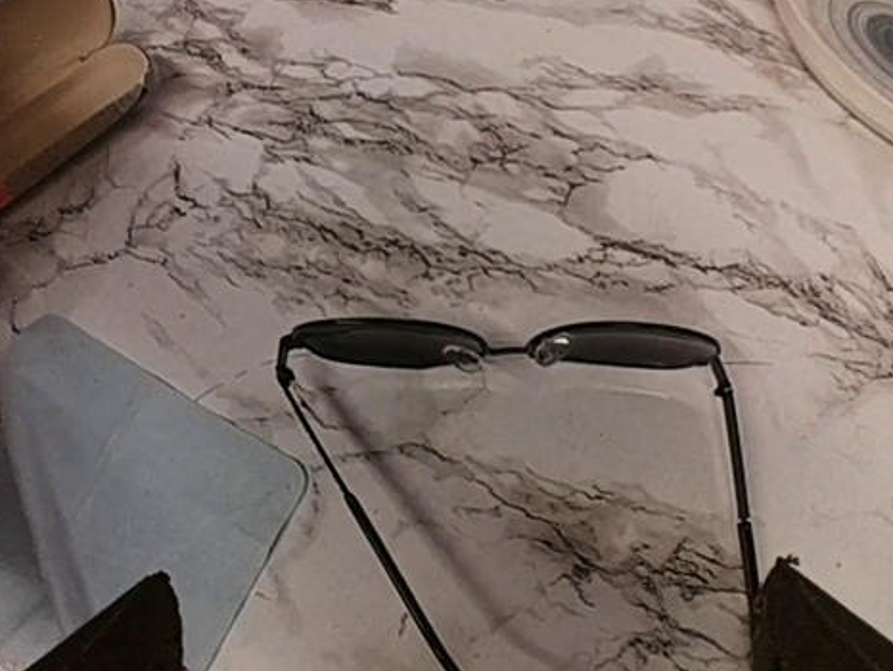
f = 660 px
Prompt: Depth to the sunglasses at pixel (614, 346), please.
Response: The camera is 19.9 centimetres from the sunglasses at pixel (614, 346).

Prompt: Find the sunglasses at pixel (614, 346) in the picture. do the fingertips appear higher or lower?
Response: In the picture, the fingertips appear lower than the sunglasses at pixel (614, 346).

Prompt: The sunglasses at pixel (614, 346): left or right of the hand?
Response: From what I can see, right.

